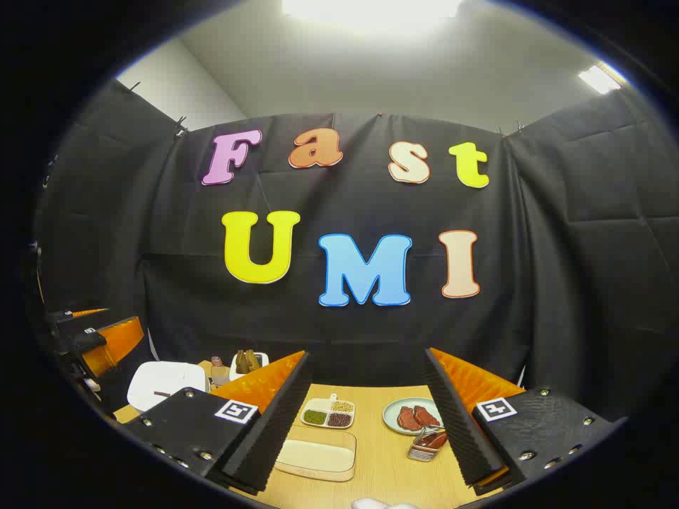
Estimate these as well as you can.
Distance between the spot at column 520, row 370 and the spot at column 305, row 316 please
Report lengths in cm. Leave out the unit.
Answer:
100.4
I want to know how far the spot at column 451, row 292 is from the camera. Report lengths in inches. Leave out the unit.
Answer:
32.9
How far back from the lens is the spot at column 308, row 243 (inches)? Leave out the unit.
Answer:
34.5
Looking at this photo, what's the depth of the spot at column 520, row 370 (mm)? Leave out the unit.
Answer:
651
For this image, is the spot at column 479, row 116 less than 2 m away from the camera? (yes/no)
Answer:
Yes
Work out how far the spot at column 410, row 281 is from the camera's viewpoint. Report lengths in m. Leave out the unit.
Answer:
0.857
